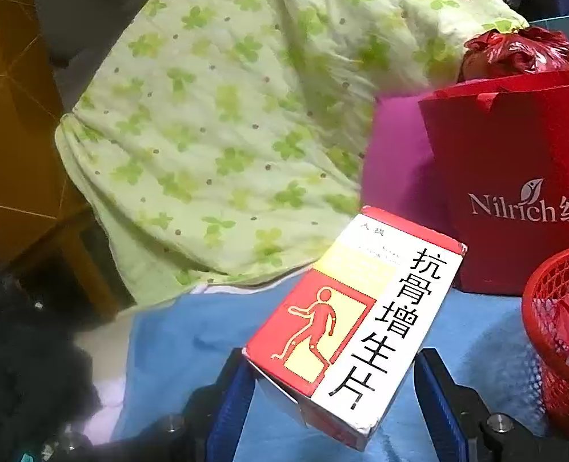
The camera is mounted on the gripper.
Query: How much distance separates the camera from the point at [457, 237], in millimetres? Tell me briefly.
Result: The camera sees the point at [457, 237] at a depth of 488mm.
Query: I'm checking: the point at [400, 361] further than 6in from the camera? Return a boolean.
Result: False
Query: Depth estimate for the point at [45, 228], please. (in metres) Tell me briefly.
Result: The range from the camera to the point at [45, 228] is 0.963m.
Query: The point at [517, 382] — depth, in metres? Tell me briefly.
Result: Relative to the camera, the point at [517, 382] sits at a depth of 0.318m.
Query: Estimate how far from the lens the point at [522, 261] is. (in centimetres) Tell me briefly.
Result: Looking through the camera, the point at [522, 261] is about 40.4cm away.
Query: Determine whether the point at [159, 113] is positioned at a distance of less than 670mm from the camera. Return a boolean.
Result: False
